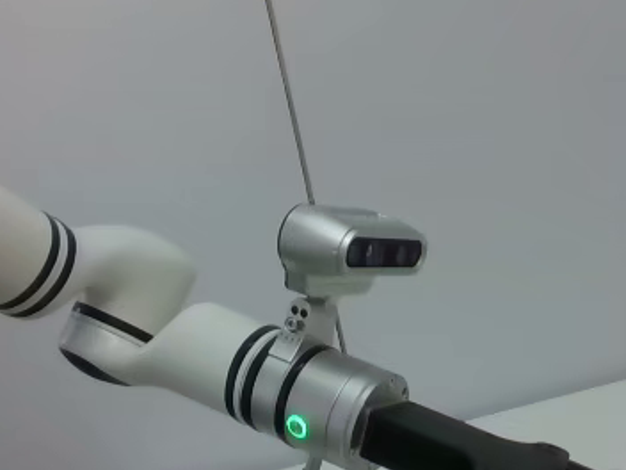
The spot at pixel (54, 66) appears at a camera distance of 84 centimeters.
Given the spot at pixel (603, 282) and the spot at pixel (169, 299), the farther one from the lens is the spot at pixel (603, 282).
Between the spot at pixel (0, 216) and the spot at pixel (449, 399), the one lying at greater depth is the spot at pixel (449, 399).
In this photo, of the spot at pixel (278, 408) and the spot at pixel (329, 31), the more distant one is the spot at pixel (329, 31).
